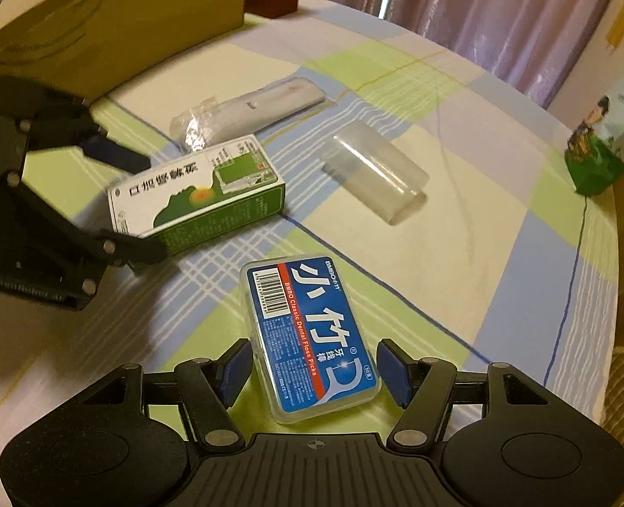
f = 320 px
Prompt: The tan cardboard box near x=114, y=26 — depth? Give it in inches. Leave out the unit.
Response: 9.1

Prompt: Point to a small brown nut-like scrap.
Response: not in this picture

